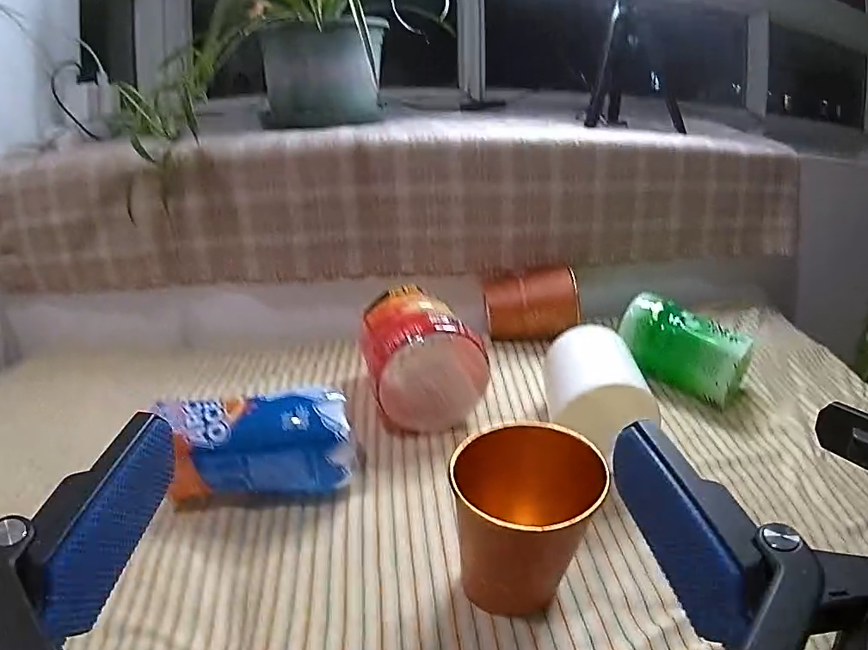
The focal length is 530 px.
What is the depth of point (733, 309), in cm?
52.0
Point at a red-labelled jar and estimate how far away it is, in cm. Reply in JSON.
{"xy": [428, 365], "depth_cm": 36.0}
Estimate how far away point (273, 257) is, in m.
0.491
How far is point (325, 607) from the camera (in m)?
0.236
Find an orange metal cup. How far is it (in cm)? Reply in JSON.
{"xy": [528, 486], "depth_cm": 25.5}
